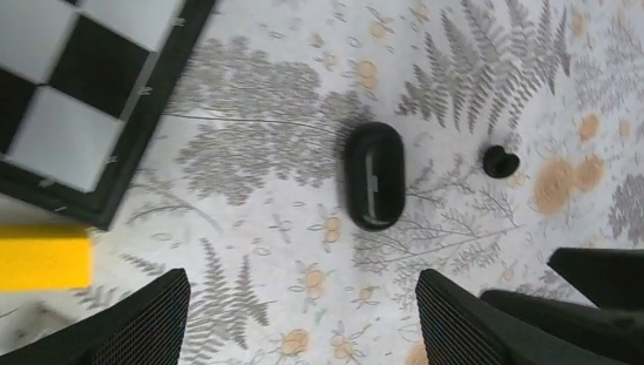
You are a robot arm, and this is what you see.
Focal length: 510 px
Which object lies further away from the lens, the surface at (398, 197) or the surface at (442, 323)?
surface at (398, 197)

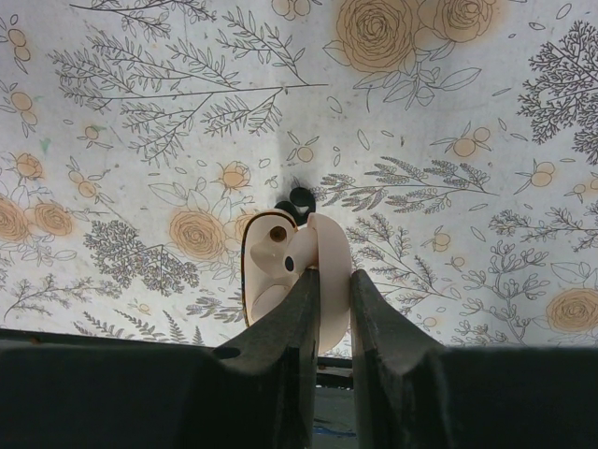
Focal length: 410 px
Which object lies further away from the lens, the surface at (114, 203) or the surface at (529, 157)?
surface at (114, 203)

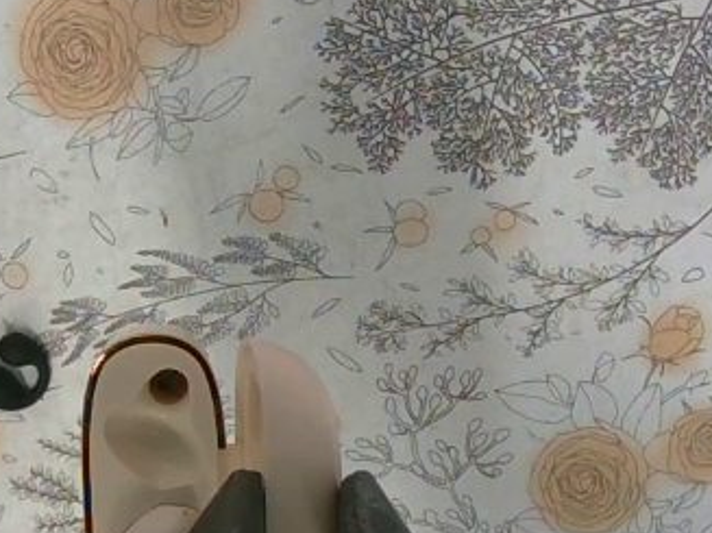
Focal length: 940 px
Which object lies further away from the lens, the surface at (321, 442) or the surface at (578, 125)?
surface at (578, 125)

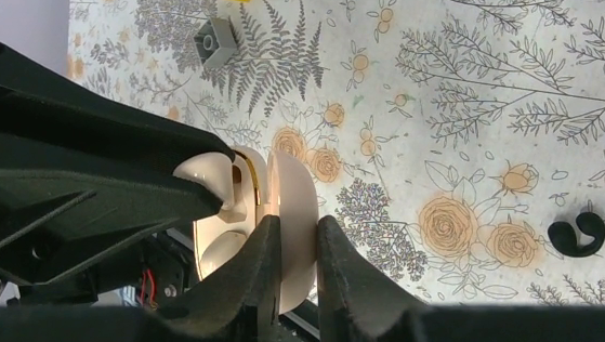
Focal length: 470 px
Which object lies further away from the lens, the surface at (499, 15) or the surface at (395, 314)?
surface at (499, 15)

